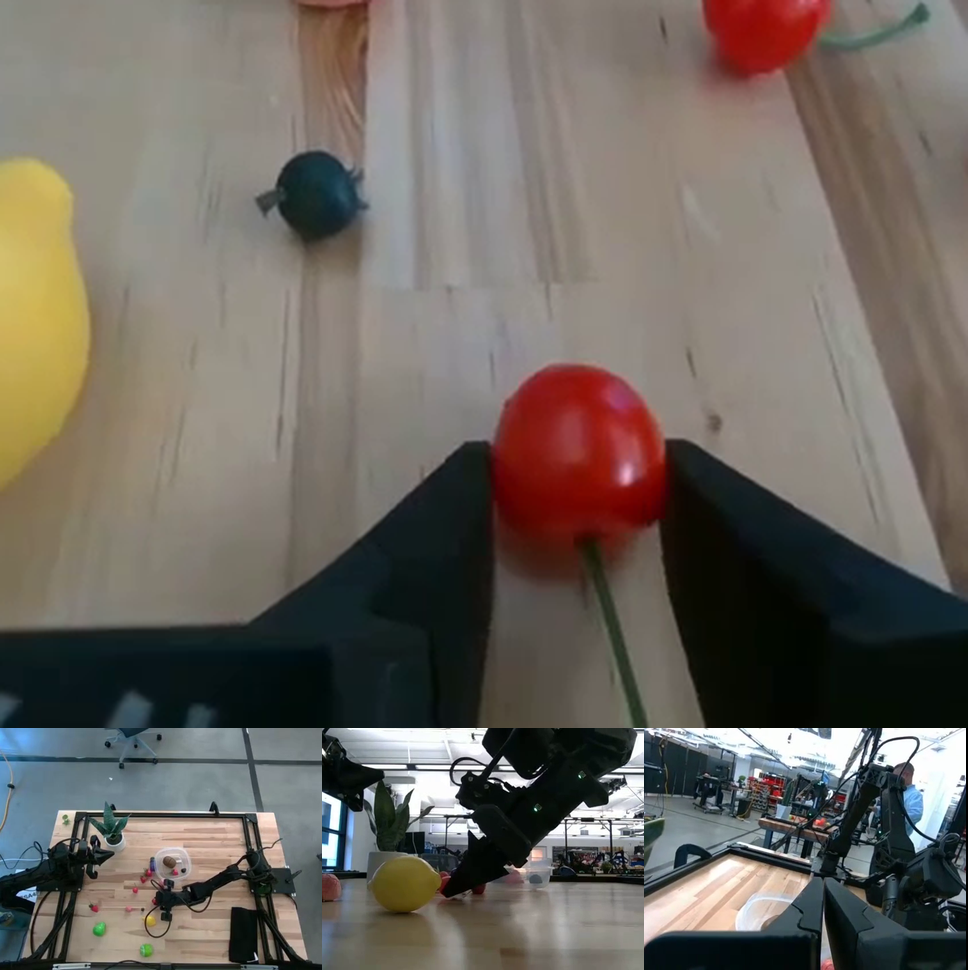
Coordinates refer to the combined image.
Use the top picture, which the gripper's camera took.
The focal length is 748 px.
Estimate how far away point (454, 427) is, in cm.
11.9
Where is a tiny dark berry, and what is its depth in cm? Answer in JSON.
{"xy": [312, 191], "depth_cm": 12.7}
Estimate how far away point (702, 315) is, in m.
0.129
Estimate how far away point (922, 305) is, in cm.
13.1
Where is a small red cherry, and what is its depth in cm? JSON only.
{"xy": [579, 449], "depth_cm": 9.8}
